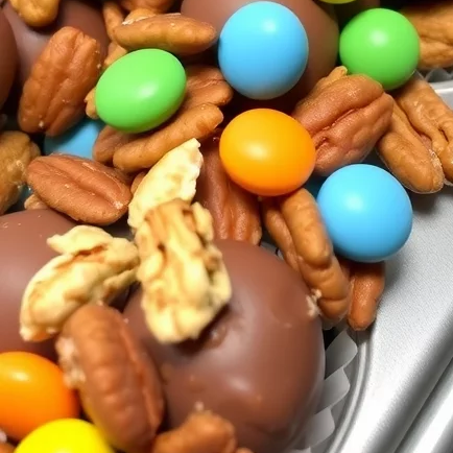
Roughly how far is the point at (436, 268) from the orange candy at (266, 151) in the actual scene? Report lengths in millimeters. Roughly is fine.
Close to 43 millimeters.

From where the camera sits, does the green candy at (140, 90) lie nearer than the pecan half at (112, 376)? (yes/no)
no

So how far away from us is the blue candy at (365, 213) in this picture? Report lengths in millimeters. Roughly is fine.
About 223 millimeters.

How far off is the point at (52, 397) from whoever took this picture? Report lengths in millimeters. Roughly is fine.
Estimated at 199 millimeters.

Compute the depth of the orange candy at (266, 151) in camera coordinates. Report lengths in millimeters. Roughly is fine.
Looks like 217 millimeters.

